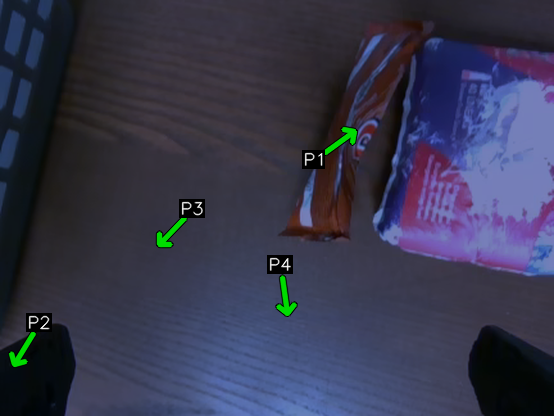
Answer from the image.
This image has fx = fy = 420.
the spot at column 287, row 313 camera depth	31 centimeters.
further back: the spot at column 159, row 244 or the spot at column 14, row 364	The spot at column 159, row 244.
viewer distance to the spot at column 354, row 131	29 centimeters.
